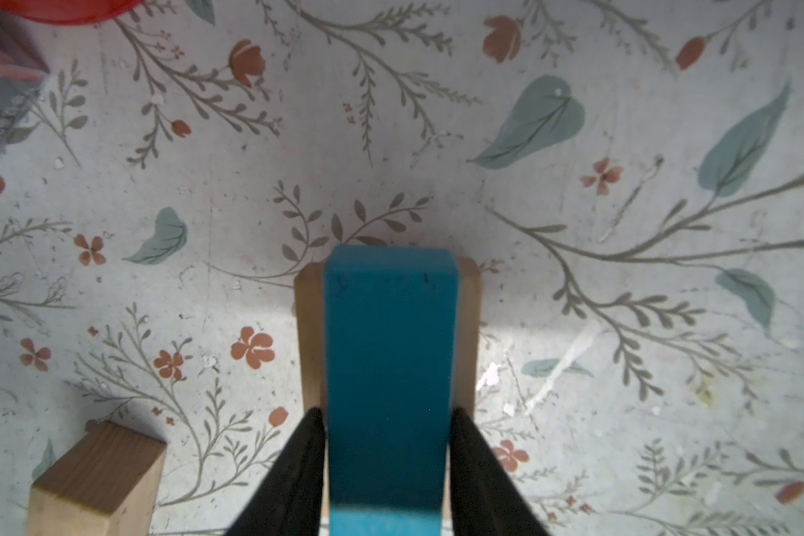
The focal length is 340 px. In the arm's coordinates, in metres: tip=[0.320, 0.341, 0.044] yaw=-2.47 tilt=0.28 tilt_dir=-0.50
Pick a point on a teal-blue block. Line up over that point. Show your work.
Teal-blue block: at (389, 288)
Where the gripper would land: (383, 427)
Error right in the image: about 0.003 m
Error up in the image: about 0.044 m
Image right, in the arm's axes = (cos(yaw), sin(yaw)) = (cos(-2.47), sin(-2.47)) = (-0.783, -0.622)
Image up, in the arm's axes = (-sin(yaw), cos(yaw)) = (0.622, -0.783)
Move = error right * image right + error up * image up = 0.003 * (-0.783, -0.622) + 0.044 * (0.622, -0.783) = (0.025, -0.036) m
Target = tip + move = (0.320, 0.341) + (0.025, -0.036) = (0.345, 0.305) m
Distance to move = sqrt(0.025^2 + (-0.036)^2) = 0.044 m
Lined up before the move (within 0.02 m)? 0.044 >= 0.02, so no
